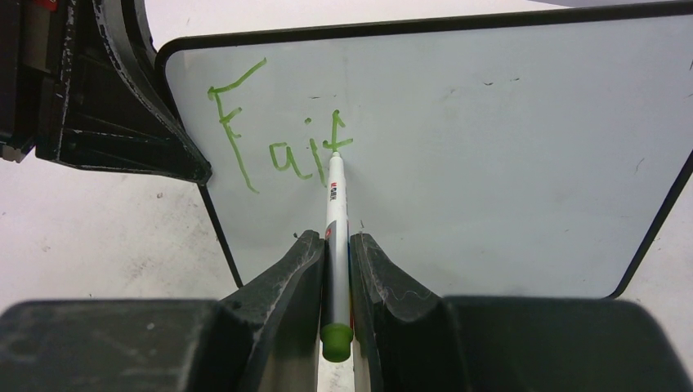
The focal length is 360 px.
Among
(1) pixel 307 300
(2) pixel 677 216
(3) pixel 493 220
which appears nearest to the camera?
(1) pixel 307 300

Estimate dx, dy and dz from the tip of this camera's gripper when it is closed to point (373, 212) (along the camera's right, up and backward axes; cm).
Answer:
(2.3, 0.7, -8.4)

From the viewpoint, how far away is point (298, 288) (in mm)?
83

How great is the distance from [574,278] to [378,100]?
192 mm

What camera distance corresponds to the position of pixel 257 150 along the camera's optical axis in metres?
0.21

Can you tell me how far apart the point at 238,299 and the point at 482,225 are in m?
0.19

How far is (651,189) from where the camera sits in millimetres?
202

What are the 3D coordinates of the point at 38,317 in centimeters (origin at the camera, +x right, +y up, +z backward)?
(-2.7, -1.1, -3.1)

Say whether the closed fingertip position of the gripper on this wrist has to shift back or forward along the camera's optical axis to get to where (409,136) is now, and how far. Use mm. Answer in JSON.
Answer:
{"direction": "forward", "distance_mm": 49}

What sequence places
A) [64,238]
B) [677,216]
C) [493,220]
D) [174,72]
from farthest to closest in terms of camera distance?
[64,238], [677,216], [493,220], [174,72]

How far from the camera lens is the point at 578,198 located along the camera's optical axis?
0.692ft

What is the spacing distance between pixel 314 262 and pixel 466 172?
5.38 inches

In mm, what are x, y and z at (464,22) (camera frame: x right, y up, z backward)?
(56, 80, -163)

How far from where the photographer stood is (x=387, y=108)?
0.621 feet

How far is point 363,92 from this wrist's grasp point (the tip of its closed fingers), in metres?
0.08

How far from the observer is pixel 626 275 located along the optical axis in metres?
0.24

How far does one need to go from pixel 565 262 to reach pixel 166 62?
278 mm

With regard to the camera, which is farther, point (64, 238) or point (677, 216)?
point (64, 238)

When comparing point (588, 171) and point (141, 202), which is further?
point (141, 202)

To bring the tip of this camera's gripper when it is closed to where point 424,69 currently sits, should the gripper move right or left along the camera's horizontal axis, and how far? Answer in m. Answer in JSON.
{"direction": "right", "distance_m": 0.043}

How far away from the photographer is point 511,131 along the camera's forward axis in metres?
0.19

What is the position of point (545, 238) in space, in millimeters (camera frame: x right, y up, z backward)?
(132, -28, -231)

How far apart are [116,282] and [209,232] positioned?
0.10m

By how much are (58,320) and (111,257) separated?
39.8cm

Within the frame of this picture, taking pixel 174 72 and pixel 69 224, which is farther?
pixel 69 224

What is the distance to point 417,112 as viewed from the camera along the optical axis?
0.620 feet

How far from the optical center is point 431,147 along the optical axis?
20.0 centimetres
